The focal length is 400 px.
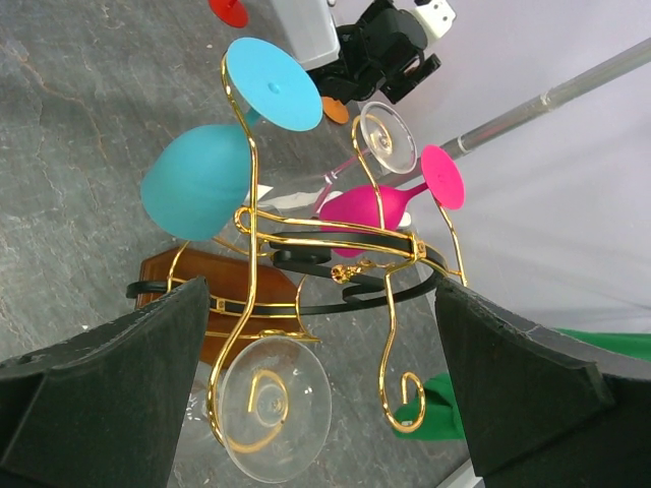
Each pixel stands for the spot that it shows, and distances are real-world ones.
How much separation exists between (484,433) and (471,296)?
38mm

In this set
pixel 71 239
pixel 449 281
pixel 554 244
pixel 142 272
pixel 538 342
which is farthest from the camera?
pixel 554 244

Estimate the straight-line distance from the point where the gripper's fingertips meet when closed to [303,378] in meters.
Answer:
0.09

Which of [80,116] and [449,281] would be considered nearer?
[449,281]

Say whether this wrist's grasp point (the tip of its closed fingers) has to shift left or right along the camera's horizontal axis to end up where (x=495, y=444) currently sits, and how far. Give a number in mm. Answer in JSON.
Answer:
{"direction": "right", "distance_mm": 45}

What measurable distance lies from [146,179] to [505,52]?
59.0 centimetres

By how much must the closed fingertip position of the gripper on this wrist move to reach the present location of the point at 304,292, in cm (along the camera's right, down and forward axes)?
(-2.9, 5.3, 44.1)

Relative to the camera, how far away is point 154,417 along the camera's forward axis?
10.1cm

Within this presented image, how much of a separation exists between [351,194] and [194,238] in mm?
210

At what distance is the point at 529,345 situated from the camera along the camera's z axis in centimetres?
8.6

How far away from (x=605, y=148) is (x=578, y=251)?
0.15m

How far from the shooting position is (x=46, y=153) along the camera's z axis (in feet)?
1.40

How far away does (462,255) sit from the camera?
2.354ft

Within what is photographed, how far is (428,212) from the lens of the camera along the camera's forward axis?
2.480ft

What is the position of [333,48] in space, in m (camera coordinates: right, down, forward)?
(0.009, -0.224, 0.448)

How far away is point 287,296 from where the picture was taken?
53.9cm

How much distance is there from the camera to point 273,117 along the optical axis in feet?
0.82

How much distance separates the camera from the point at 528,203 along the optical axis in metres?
0.62

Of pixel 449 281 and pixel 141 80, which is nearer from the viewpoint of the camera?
pixel 449 281

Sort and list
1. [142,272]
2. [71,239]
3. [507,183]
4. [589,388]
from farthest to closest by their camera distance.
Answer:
[507,183]
[142,272]
[71,239]
[589,388]

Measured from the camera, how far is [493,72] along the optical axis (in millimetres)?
651

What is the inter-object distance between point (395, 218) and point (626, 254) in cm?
34.3

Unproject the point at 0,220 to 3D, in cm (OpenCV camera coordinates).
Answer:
(-31.6, -2.5, 38.2)

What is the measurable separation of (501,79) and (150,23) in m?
0.55

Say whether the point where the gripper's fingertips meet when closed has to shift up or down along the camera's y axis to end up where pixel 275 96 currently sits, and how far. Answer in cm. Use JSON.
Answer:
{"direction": "up", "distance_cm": 11.7}

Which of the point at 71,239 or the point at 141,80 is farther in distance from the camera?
the point at 141,80

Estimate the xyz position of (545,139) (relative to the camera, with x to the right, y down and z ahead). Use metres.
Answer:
(0.335, -0.161, 0.599)
